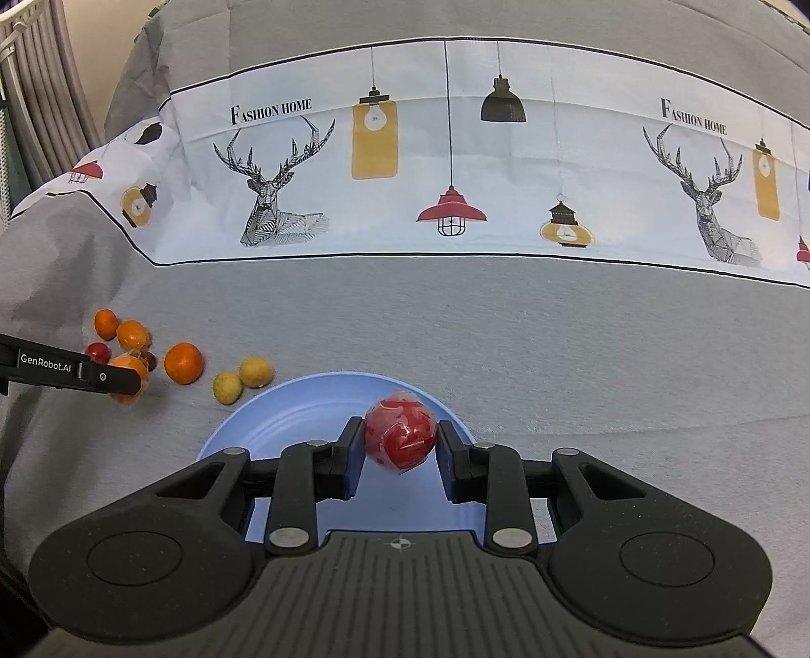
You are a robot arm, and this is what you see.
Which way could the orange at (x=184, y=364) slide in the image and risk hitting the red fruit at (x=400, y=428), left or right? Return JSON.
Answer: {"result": "right"}
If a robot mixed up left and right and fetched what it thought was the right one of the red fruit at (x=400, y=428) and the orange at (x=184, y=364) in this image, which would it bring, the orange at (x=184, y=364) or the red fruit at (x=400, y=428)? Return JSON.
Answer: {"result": "the orange"}
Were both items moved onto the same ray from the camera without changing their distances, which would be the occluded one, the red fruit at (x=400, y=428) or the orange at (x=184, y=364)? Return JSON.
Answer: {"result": "the orange"}
